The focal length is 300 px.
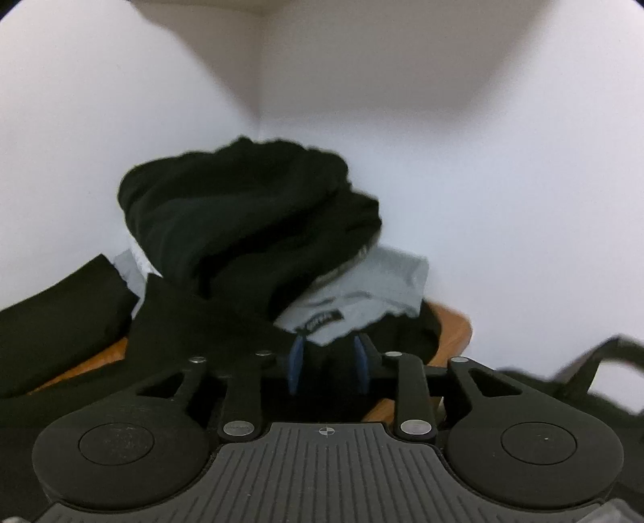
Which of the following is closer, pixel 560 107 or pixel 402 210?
pixel 560 107

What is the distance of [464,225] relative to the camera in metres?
0.329

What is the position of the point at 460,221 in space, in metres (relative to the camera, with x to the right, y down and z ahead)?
(0.156, -0.057, 0.332)

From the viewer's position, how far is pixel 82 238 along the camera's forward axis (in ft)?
1.096

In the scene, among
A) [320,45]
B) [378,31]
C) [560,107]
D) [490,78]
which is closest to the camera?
[560,107]

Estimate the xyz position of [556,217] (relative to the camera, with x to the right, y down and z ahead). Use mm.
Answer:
(235, -53, 244)

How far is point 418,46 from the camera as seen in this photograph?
297mm

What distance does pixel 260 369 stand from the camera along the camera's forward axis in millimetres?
85

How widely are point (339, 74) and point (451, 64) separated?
189 mm

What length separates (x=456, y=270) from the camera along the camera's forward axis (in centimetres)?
34.9

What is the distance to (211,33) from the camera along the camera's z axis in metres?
0.362

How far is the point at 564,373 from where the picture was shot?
26.1 centimetres

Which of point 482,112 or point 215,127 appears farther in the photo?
point 215,127

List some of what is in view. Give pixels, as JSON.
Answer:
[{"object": "grey shirt", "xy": [386, 282]}]

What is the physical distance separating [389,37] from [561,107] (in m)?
0.248

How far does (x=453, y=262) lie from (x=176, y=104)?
46.5cm

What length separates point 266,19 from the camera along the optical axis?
1.234 ft

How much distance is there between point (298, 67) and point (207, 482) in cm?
56.2
